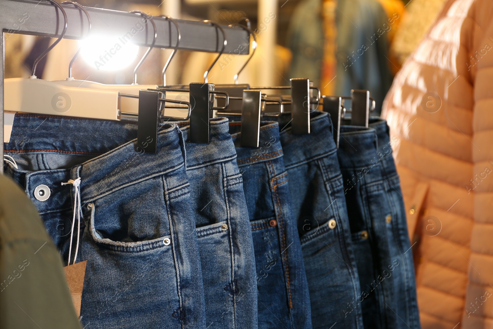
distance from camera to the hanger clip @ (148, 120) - 55.5 centimetres
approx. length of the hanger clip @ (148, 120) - 6.0 centimetres
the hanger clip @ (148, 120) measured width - 1.9 centimetres
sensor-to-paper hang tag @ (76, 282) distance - 54.1 centimetres
